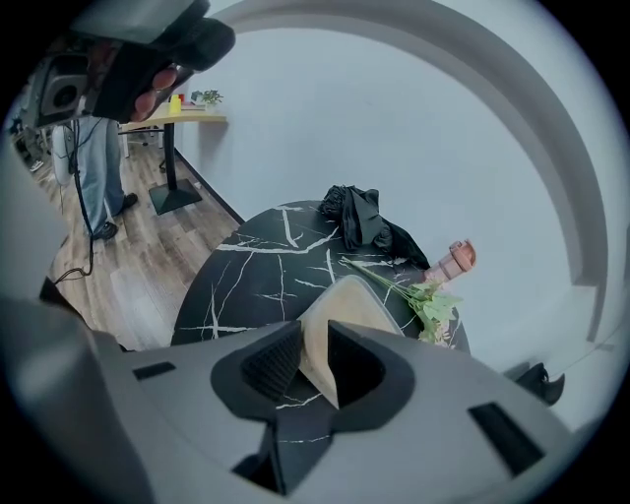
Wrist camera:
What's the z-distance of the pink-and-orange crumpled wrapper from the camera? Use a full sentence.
I can't see the pink-and-orange crumpled wrapper here.
